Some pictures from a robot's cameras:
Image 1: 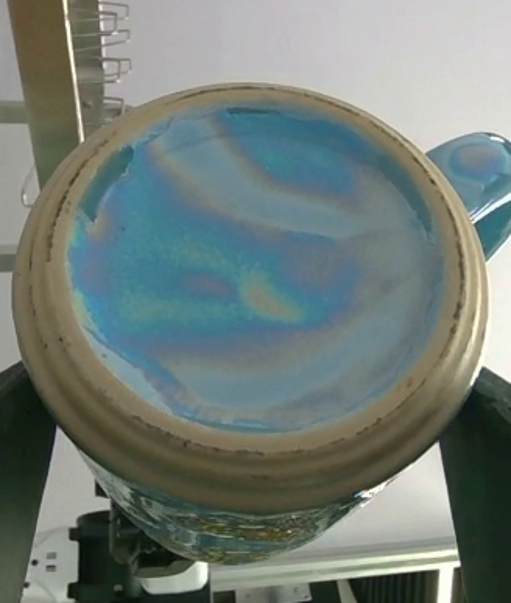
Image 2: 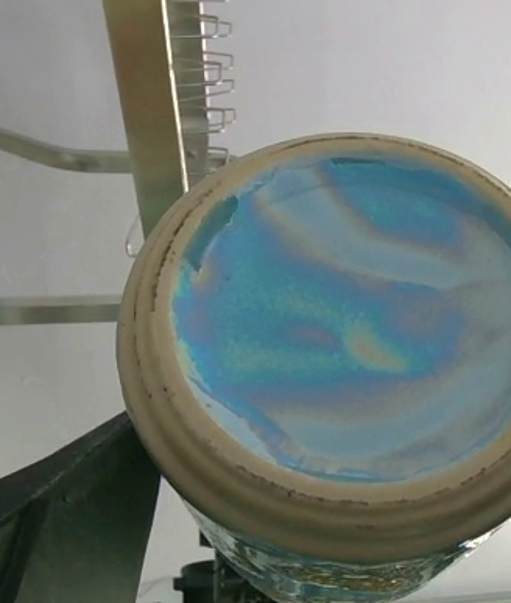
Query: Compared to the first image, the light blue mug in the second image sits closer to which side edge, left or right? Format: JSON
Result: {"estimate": "right"}
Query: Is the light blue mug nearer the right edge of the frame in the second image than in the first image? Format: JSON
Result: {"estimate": "yes"}
